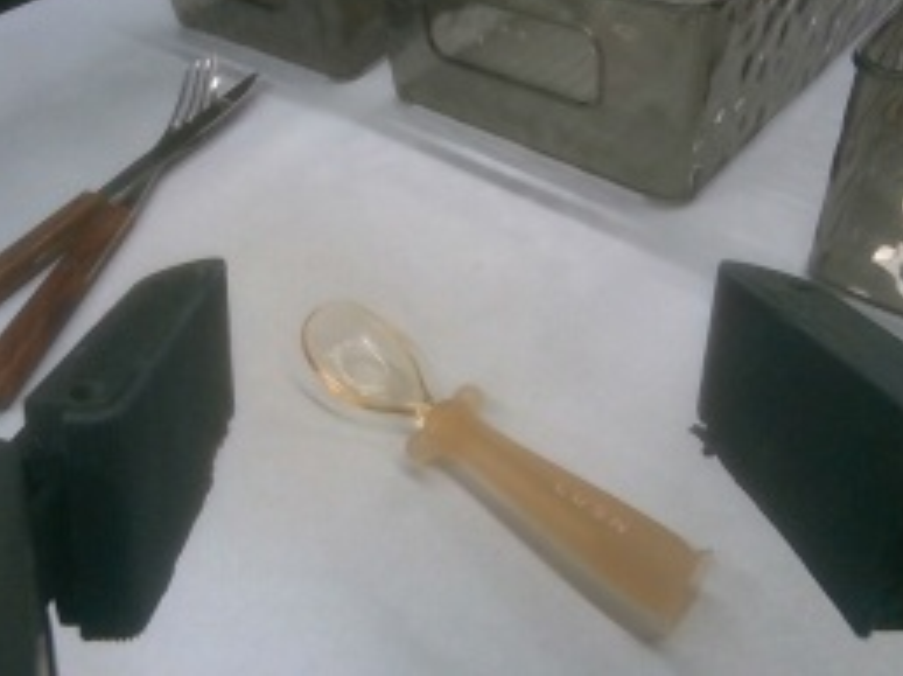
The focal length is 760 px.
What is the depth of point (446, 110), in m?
0.34
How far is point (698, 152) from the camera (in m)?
0.26
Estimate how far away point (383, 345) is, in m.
0.25
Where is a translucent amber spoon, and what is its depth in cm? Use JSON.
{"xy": [624, 558], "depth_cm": 17.2}
